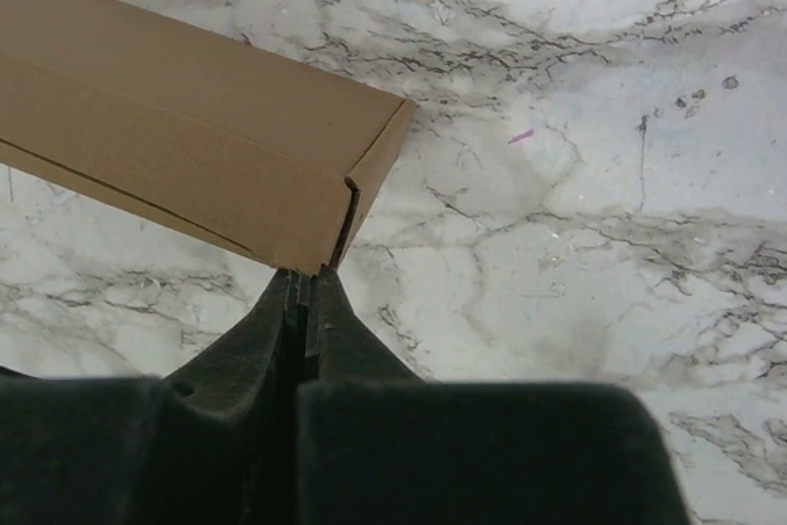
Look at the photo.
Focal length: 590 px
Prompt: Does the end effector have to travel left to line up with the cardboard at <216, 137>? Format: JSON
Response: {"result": true}

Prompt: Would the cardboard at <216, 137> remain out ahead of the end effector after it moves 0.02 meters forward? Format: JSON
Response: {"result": true}

